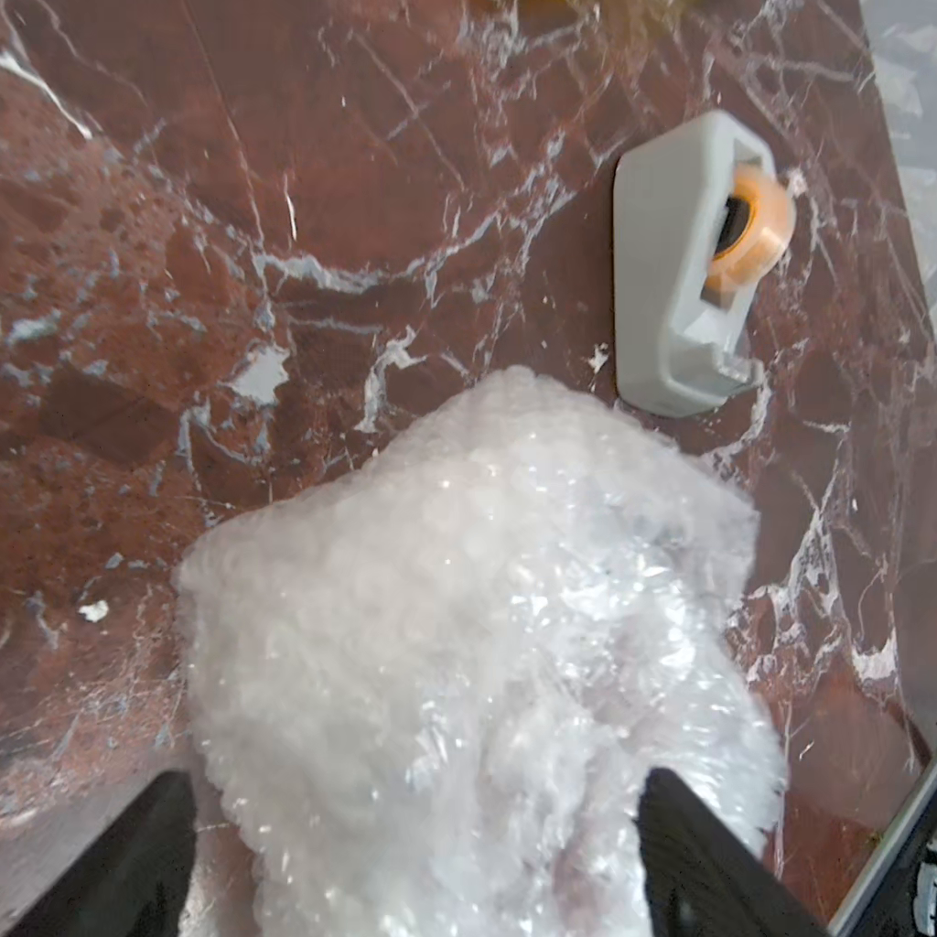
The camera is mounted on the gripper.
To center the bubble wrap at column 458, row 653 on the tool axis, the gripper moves 8mm to the right and 3mm up.
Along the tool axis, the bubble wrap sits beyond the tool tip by 26mm.
